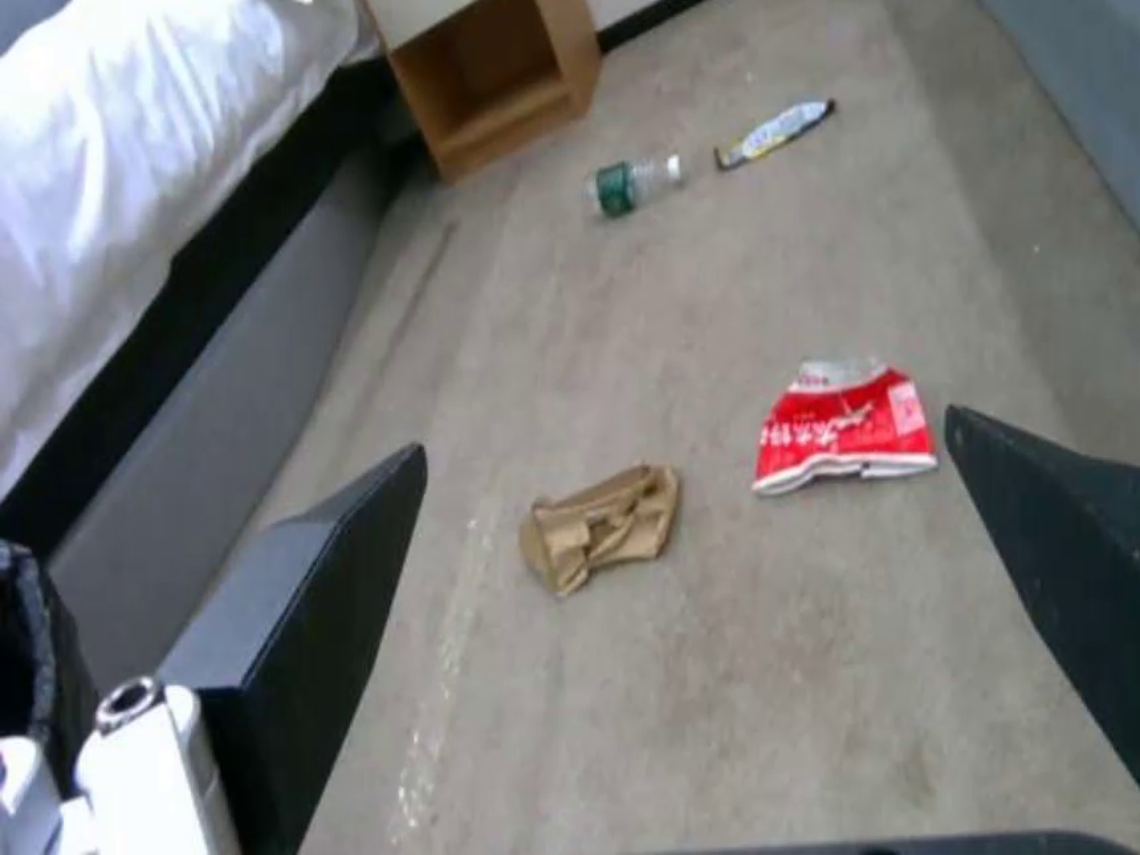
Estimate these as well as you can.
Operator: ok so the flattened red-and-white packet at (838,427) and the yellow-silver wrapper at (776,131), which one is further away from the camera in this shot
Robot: The yellow-silver wrapper
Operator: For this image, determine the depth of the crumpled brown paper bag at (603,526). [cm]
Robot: 66.5 cm
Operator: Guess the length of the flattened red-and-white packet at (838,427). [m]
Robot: 0.150 m
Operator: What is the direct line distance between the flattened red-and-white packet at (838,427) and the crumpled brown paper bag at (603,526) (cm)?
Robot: 24.1 cm
